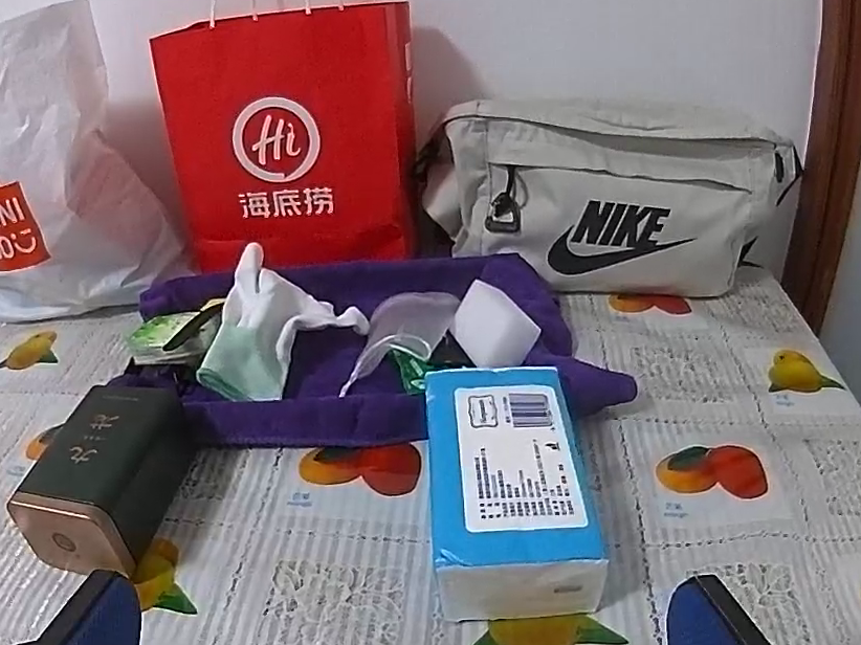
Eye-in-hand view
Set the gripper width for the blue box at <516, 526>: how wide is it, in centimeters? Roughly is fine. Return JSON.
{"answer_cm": 9}
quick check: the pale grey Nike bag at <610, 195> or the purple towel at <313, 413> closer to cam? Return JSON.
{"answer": "purple towel"}
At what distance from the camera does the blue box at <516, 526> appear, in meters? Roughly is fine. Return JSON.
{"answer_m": 0.32}
